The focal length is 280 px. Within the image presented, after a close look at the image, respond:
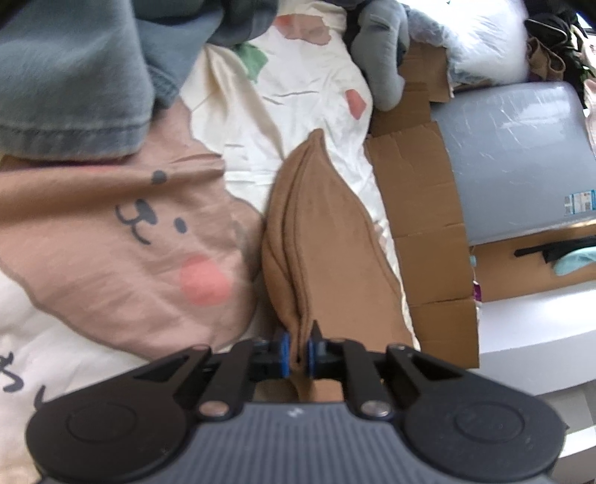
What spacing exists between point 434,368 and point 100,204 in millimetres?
161

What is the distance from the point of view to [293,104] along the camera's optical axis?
309 mm

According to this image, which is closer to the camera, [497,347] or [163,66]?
[163,66]

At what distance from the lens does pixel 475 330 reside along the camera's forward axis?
2.245 feet

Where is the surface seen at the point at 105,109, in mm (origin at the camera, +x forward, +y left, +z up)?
(84, 82, 66)

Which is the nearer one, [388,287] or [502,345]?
[388,287]

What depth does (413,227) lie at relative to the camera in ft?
2.40

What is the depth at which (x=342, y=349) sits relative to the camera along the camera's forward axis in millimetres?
99

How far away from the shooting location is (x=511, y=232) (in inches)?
25.02

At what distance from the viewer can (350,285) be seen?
1.149 feet

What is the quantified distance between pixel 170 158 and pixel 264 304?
0.13 m

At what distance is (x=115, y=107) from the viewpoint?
0.09 meters

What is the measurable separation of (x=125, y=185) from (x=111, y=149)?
0.02 meters

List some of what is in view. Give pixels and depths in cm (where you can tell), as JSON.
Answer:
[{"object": "wrapped grey mattress", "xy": [522, 156]}, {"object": "brown garment", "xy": [328, 238], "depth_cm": 31.3}]

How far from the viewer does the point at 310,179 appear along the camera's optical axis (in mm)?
303

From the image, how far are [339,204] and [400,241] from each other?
0.47 m

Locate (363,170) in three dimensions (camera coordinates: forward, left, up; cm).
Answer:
(51.8, -13.7, 18.5)

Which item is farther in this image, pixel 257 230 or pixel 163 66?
pixel 257 230
